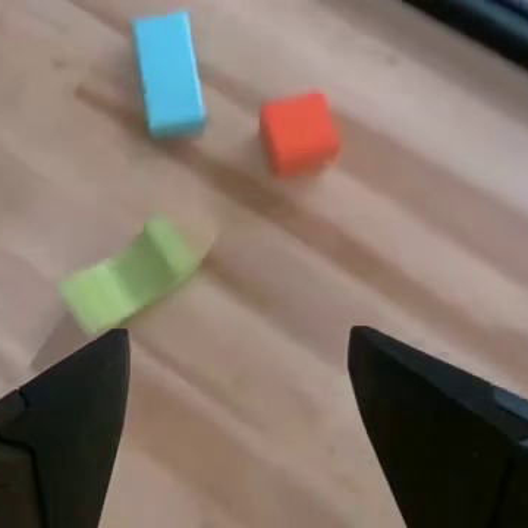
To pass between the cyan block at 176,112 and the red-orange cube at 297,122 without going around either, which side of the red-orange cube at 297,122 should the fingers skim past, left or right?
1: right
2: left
2
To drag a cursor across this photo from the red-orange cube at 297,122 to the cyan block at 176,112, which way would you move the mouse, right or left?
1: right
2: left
2
